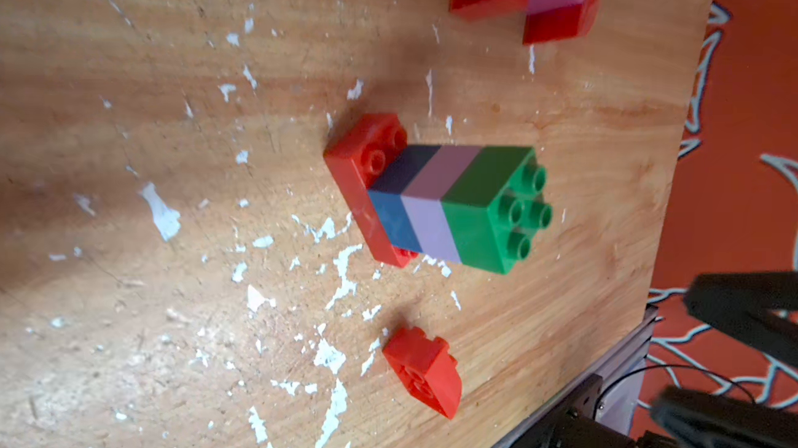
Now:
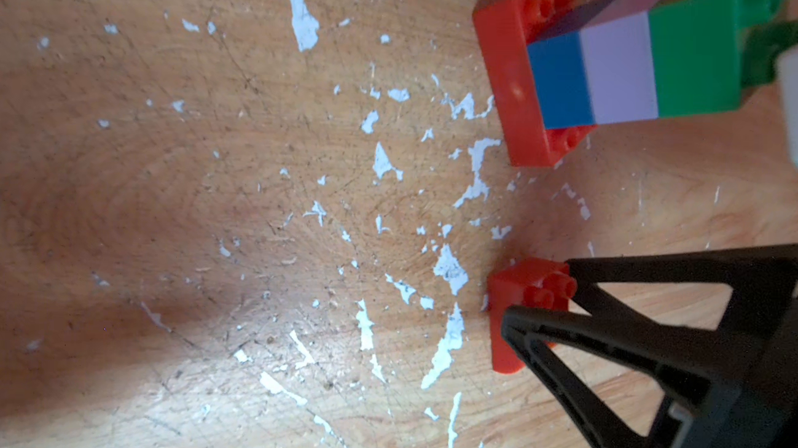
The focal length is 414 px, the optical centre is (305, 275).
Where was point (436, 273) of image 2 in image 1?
[316, 363]
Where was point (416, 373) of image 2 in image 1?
[309, 442]
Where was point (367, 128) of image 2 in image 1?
[237, 278]
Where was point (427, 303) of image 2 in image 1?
[312, 388]
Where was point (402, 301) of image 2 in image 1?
[288, 395]
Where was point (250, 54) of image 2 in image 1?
[118, 259]
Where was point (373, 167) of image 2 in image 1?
[248, 305]
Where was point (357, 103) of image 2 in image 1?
[226, 262]
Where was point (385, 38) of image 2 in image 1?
[244, 202]
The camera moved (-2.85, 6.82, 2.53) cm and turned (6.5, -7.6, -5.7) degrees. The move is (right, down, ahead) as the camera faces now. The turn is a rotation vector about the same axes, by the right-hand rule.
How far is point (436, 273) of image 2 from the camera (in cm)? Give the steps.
In image 1: (316, 363)
Lens distortion: small
Corrected for the turn = (316, 363) rotated by (-6.5, 7.6, 5.7) degrees = (361, 418)
Disparity in y = 418 - 273 = 145 px
Pixels from centre = 418 - 275 = 143 px
Depth = (focal length * move down - pixels from centre * move ahead) / disparity = (414 * 6.82 - 143 * 2.53) / 145 = (2823.48 - 361.79) / 145 = 2461.69 / 145 = 17.0 cm
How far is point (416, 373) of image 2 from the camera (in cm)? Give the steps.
In image 1: (309, 442)
Lens distortion: small, but non-square pixels can throw off triangulation
Estimated depth ~ 18.3 cm
